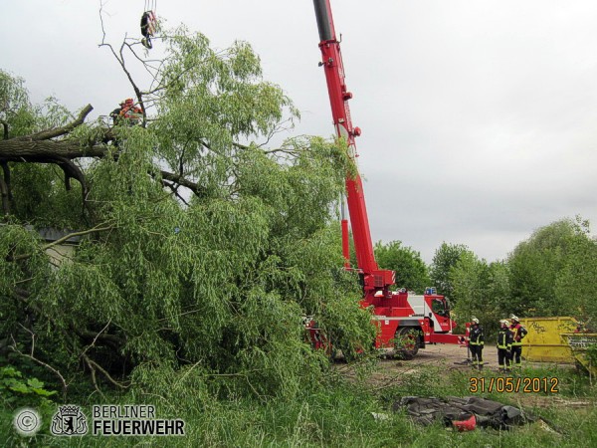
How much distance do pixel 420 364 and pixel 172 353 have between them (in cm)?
457

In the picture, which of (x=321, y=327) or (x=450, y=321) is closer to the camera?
(x=321, y=327)

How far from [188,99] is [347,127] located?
5.15 meters

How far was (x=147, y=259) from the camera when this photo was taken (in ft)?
22.6

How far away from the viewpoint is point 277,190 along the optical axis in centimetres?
848

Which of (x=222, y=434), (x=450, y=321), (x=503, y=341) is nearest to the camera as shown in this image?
(x=222, y=434)

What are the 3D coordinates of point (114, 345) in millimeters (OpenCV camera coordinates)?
(-2724, 1808, 7684)

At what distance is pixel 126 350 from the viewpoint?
284 inches

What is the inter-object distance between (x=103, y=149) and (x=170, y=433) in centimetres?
452

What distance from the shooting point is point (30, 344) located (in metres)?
7.75

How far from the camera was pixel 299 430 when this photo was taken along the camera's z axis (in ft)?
20.1

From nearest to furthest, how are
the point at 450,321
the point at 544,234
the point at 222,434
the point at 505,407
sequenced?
the point at 222,434
the point at 505,407
the point at 450,321
the point at 544,234

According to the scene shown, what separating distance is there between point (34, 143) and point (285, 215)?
168 inches

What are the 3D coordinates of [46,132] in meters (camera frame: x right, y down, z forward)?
(-4.22, -1.52, 8.66)

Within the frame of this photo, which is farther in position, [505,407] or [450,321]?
[450,321]

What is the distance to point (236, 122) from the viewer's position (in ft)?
29.1

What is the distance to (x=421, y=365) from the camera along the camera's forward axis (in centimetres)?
930

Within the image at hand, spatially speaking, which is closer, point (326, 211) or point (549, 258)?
point (326, 211)

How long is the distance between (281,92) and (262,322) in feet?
15.3

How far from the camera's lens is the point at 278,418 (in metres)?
6.47

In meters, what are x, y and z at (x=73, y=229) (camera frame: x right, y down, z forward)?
(-4.01, 0.10, 9.22)

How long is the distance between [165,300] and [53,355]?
238cm

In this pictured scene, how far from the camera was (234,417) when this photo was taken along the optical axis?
622 cm
